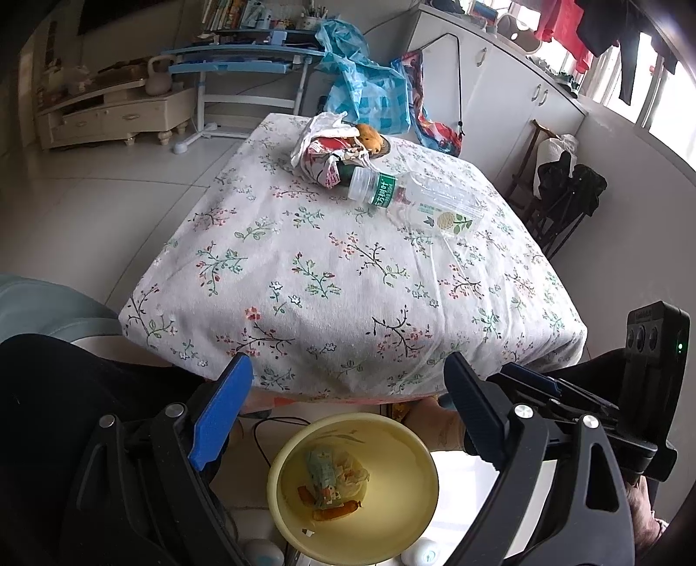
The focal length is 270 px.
the spot at pixel (159, 225) z-depth ... 75 centimetres.
the spot at pixel (272, 85) distance to camera ... 118 centimetres.
3D dist the spot at pixel (256, 493) to the spot at pixel (184, 289) ... 47 centimetres.
estimated depth of the spot at pixel (184, 289) ... 18 centimetres.
the spot at pixel (256, 493) camera distance ... 40 centimetres.
measured depth of the spot at pixel (140, 290) ... 17 centimetres.
